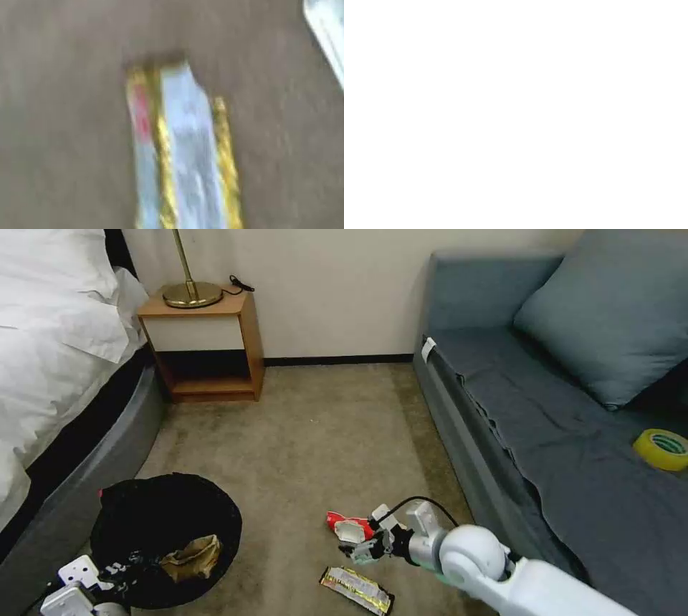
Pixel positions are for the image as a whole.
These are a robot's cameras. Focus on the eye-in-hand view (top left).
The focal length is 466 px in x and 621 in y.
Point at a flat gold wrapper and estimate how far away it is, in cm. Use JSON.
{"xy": [192, 214], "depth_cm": 32.5}
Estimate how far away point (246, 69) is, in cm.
36.7
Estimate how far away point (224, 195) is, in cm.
32.9
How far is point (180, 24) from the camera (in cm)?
38.1
